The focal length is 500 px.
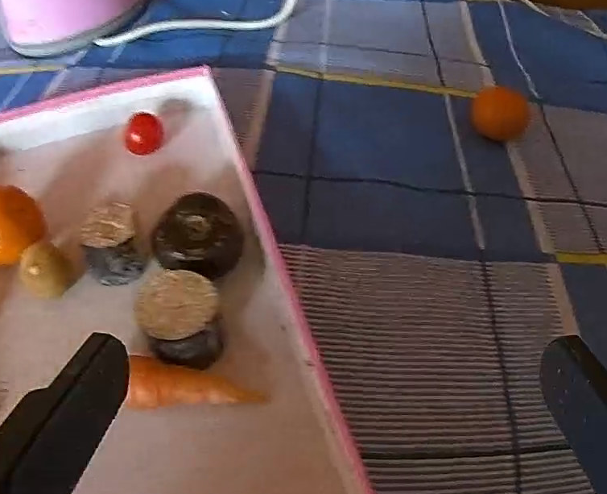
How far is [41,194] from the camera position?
0.266 metres

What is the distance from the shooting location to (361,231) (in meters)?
0.257

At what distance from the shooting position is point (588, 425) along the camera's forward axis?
3.21 inches

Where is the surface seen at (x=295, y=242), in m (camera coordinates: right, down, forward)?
(-0.004, -0.002, 0.251)

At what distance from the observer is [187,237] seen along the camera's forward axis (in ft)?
0.715

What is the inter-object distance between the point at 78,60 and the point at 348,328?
0.319m

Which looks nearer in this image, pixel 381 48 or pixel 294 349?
pixel 294 349

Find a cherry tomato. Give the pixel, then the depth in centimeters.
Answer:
(142,134), 27.2 centimeters

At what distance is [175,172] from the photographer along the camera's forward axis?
0.276 metres

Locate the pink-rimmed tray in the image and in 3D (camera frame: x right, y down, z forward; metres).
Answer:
(307,339), at (0.001, 0.034, 0.180)

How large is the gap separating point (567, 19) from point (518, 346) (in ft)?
1.389

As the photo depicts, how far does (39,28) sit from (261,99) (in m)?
0.219

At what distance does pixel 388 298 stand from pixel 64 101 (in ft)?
0.759

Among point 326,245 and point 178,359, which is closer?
point 178,359

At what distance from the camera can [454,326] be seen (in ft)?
0.723

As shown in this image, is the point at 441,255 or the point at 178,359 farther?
the point at 441,255

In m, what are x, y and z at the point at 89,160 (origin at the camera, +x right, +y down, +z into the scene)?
(-0.133, -0.050, 0.283)

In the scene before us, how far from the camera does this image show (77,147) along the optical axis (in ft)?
0.953

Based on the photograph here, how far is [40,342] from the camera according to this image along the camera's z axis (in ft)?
0.676

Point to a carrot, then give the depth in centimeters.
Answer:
[193,392], 18.3 centimeters
